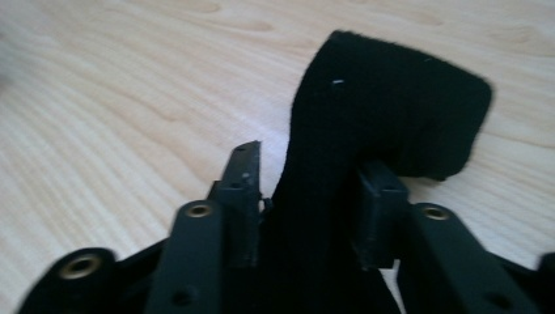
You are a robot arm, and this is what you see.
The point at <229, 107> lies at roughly 7 in from the camera.
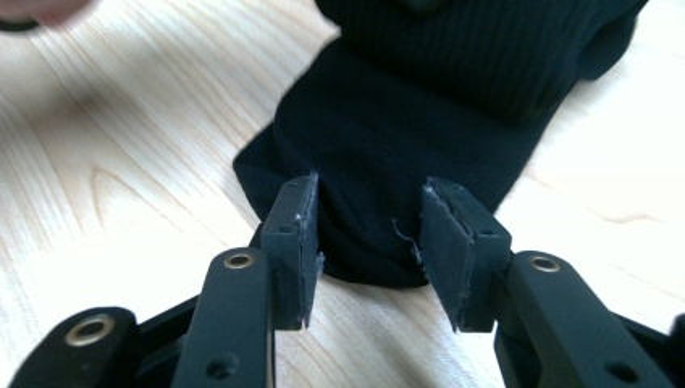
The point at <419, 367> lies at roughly 4 in from the camera.
